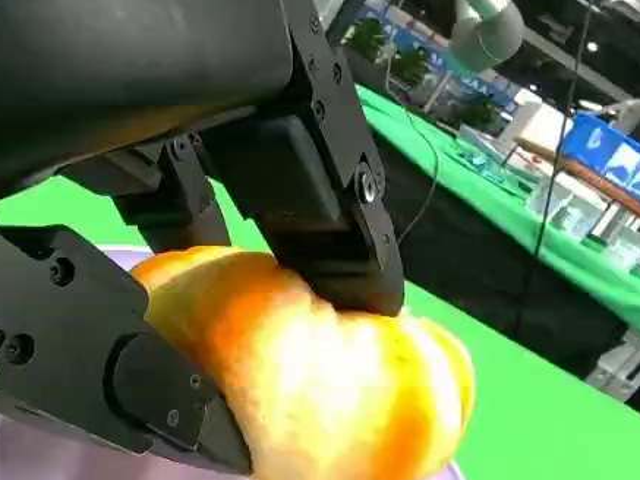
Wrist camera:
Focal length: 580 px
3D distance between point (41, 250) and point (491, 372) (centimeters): 40
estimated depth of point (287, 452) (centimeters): 12
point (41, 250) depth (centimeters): 9
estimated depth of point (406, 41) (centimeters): 487
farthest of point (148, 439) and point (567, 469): point (567, 469)
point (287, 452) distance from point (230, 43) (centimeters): 9
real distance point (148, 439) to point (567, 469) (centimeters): 33
